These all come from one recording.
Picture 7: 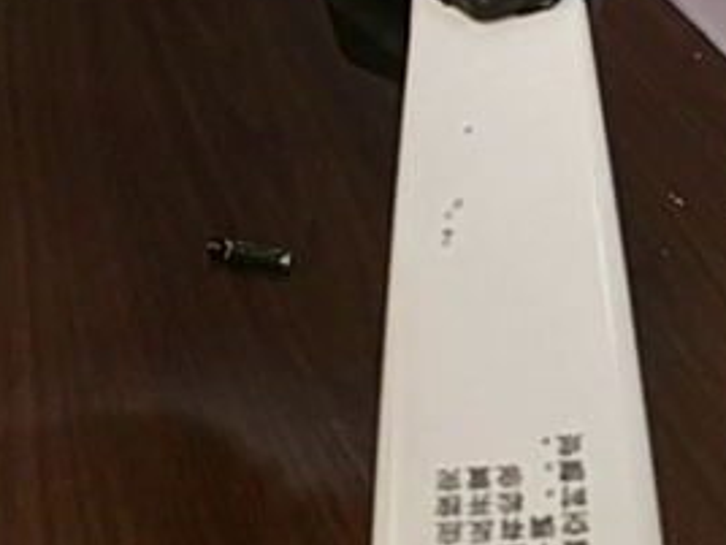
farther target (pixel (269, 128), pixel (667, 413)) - pixel (269, 128)
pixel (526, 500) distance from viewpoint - 88 mm
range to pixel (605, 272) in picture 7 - 103 mm
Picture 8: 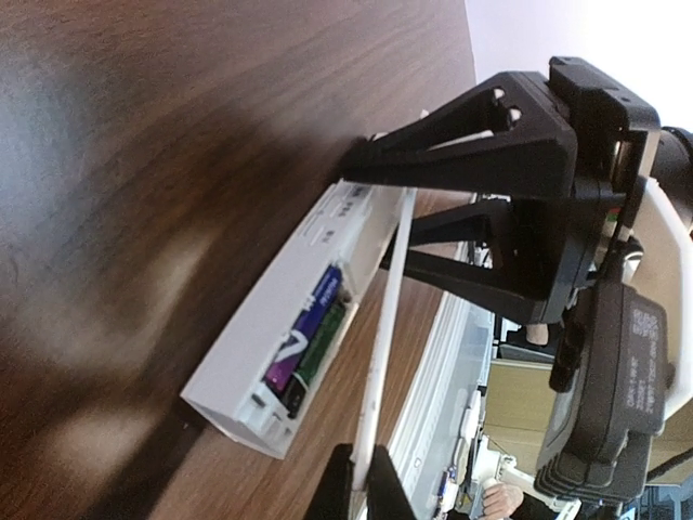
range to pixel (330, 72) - 143 mm
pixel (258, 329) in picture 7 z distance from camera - 447 mm
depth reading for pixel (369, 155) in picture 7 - 553 mm
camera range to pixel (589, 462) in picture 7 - 89 mm
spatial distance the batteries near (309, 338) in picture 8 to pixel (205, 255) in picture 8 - 37 mm
